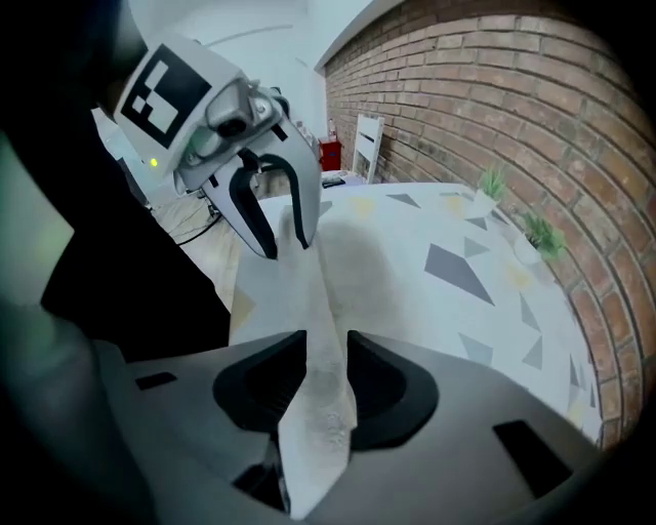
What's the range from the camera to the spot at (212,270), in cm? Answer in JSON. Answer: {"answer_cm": 108.8}
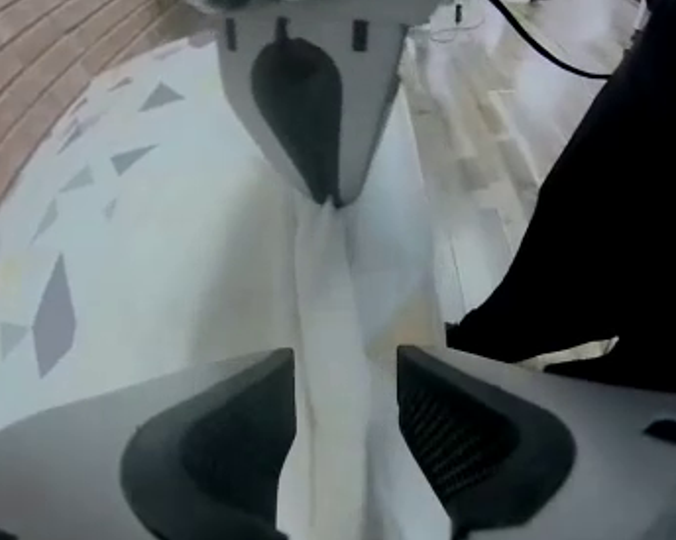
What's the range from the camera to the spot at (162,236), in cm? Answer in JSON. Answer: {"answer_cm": 21.8}
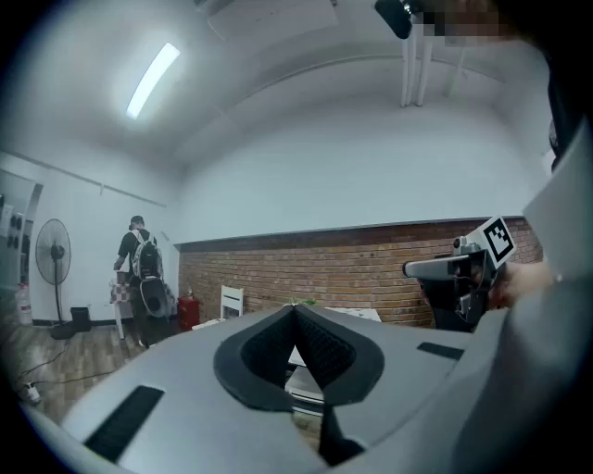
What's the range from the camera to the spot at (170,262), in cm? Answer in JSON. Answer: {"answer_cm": 210.6}
